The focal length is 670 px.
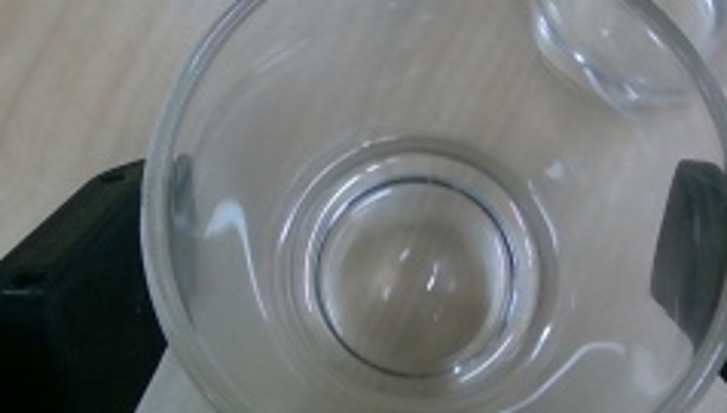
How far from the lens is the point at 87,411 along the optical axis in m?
0.074

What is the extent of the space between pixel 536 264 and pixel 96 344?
0.103m

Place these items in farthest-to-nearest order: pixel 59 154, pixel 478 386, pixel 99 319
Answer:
pixel 59 154
pixel 478 386
pixel 99 319

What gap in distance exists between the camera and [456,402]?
152 millimetres

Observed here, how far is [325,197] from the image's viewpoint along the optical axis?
6.20 inches

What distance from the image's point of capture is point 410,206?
163 millimetres

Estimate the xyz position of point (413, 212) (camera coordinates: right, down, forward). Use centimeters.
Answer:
(1.2, 0.1, 16.3)

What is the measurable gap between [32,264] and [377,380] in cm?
10.2

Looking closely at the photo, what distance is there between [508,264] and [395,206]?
30 millimetres

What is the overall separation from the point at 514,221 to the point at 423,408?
0.155ft

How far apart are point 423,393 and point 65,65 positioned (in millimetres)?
138

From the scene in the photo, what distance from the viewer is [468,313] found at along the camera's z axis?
16.3 centimetres

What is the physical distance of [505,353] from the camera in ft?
0.510

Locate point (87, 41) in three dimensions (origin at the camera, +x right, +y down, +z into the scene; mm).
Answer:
(-82, -49, 195)

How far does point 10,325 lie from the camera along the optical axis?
0.068 meters

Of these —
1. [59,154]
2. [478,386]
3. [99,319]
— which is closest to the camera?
[99,319]

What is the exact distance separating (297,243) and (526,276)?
0.054m

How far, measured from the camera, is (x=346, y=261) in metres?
0.165

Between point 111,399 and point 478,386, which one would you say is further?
point 478,386

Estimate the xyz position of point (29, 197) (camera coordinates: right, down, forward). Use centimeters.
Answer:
(-9.4, -0.3, 18.7)

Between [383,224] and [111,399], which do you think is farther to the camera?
[383,224]

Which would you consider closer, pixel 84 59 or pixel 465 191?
pixel 465 191

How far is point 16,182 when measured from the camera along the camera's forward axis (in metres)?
0.188
